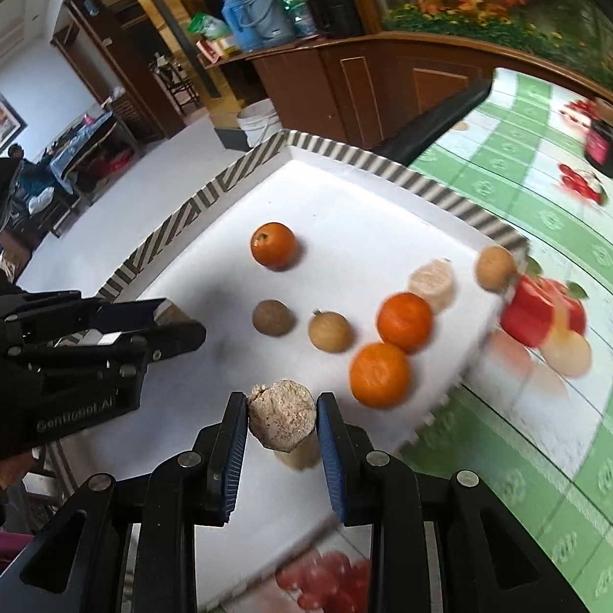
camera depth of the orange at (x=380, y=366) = 14 centimetres
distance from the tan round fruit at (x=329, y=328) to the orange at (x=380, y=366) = 4 centimetres
